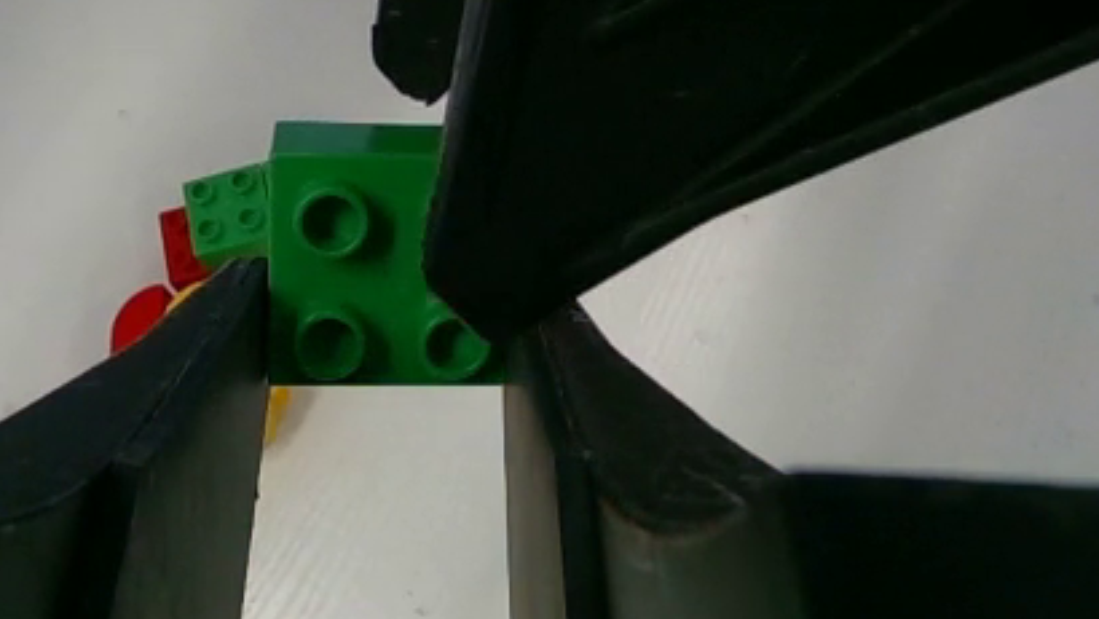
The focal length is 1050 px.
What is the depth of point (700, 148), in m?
0.100
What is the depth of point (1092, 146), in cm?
41.5
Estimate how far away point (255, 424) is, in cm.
13.2
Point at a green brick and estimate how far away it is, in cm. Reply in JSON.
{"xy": [360, 282], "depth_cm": 12.9}
